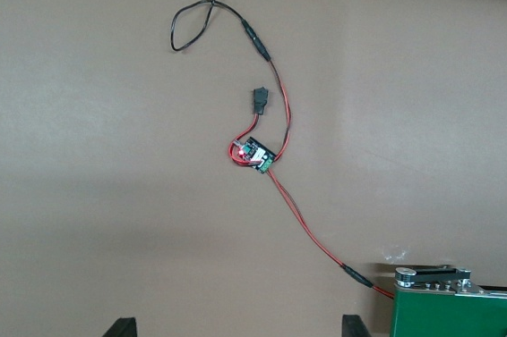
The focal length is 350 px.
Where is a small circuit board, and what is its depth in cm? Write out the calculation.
Location: (252, 151)
Edges: (243, 145), (270, 165)
Size in pixels = √((270 − 243)² + (165 − 145)²) = 34 px
True size ≈ 4.9 cm
Depth = focal length × true size / size in pixels = 350 × 4.9 / 34 = 50.4 cm
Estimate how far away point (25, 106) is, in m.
0.516
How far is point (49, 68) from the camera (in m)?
0.510
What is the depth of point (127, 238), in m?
0.541
